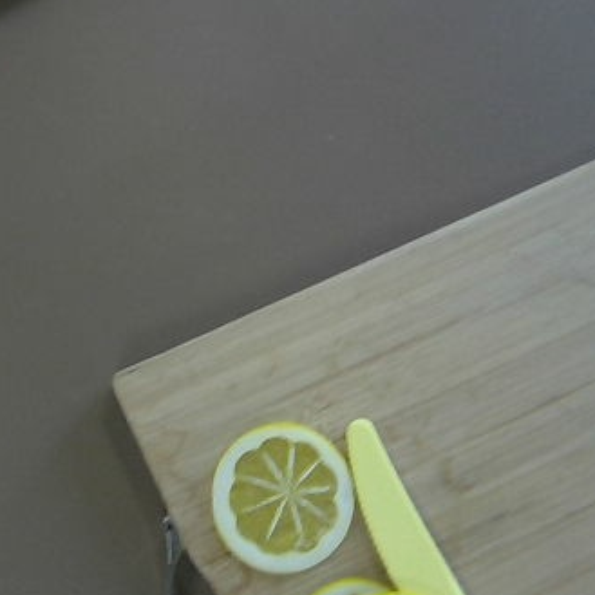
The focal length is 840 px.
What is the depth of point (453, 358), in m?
0.359
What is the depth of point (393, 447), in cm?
35.1
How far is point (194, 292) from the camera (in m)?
0.374
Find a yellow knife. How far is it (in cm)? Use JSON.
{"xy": [411, 557], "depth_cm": 33.9}
